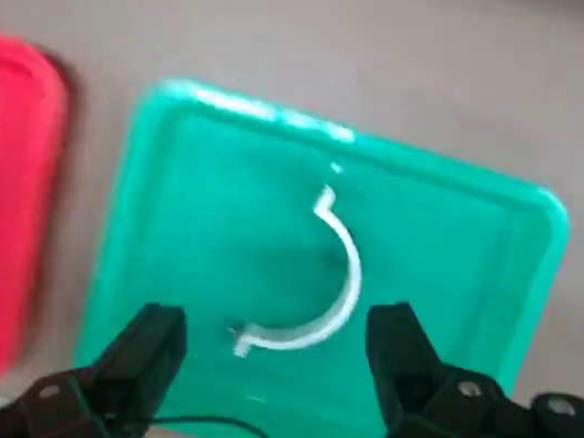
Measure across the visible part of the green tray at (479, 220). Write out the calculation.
True span ≈ 32.9 cm
Opposite edges: (108, 226), (526, 352)
Apparent span = √((526 − 108)² + (352 − 226)²) = 437 px
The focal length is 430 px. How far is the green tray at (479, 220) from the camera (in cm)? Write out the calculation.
Distance from the camera = focal length × true span ÷ apparent span = 430 × 32.9 ÷ 437 = 32.4 cm
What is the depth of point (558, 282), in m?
0.35
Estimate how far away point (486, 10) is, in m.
0.32
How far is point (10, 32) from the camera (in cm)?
31.3
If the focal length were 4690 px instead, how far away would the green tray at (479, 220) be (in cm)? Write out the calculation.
Distance from the camera = focal length × true span ÷ apparent span = 4690 × 32.9 ÷ 437 = 353.1 cm
